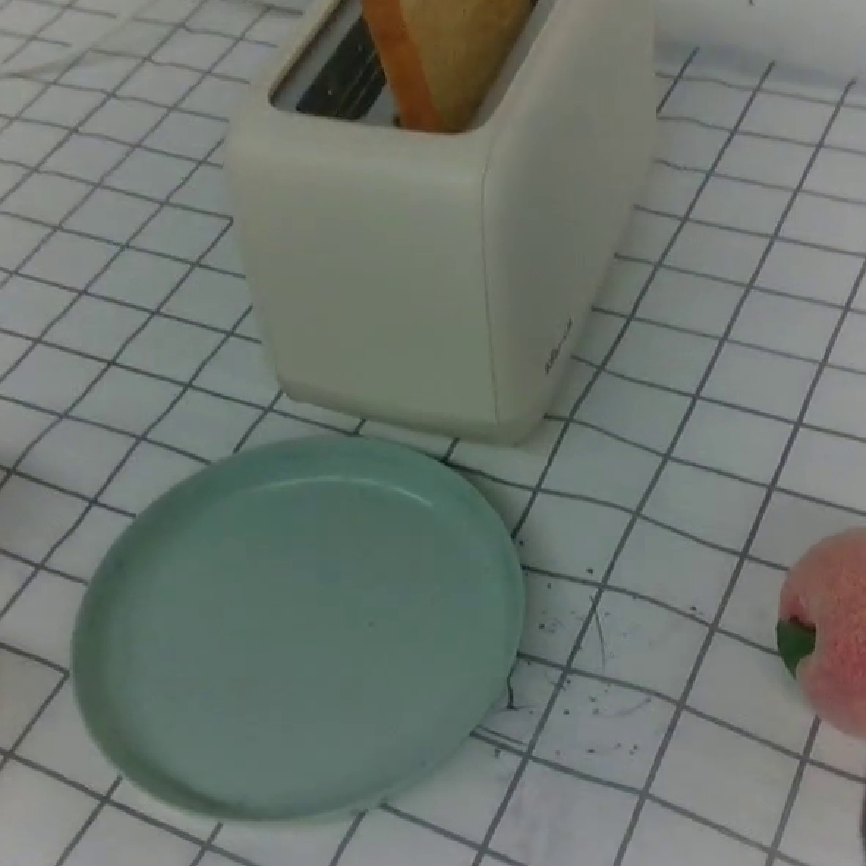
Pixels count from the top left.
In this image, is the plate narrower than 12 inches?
yep
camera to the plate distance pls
roughly 22 inches
